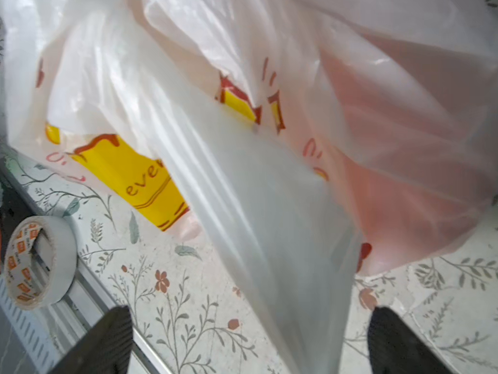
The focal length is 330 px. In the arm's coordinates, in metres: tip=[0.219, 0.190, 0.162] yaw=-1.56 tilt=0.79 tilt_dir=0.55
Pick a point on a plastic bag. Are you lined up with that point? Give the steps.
Plastic bag: pixel (240, 29)
Spot straight below the gripper: (354, 260)
Gap right in the picture ≈ 0.005 m (measured parallel to the ground, though from here the point appears left of the landing spot)
Gap up in the picture ≈ 0.077 m
Picture right, in the arm's axes = (cos(yaw), sin(yaw)) = (cos(-1.56), sin(-1.56)) = (0.011, -1.000)
Picture up, in the arm's axes = (-sin(yaw), cos(yaw)) = (1.000, 0.011)
Move = gap right * picture right + gap up * picture up = 0.005 * (0.011, -1.000) + 0.077 * (1.000, 0.011) = (0.077, -0.004) m
Goal = tip + move = (0.219, 0.190) + (0.077, -0.004) = (0.296, 0.186) m
Length of the move = sqrt(0.077^2 + (-0.004)^2) = 0.077 m
Lined up (within 0.02 m)? 0.077 >= 0.02, so no
